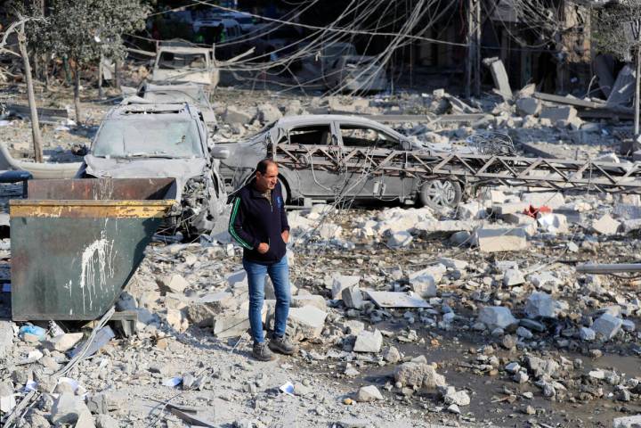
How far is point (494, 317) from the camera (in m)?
16.562
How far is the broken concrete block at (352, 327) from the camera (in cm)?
1618.7
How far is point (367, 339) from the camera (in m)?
15.187
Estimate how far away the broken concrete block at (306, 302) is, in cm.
1690.6
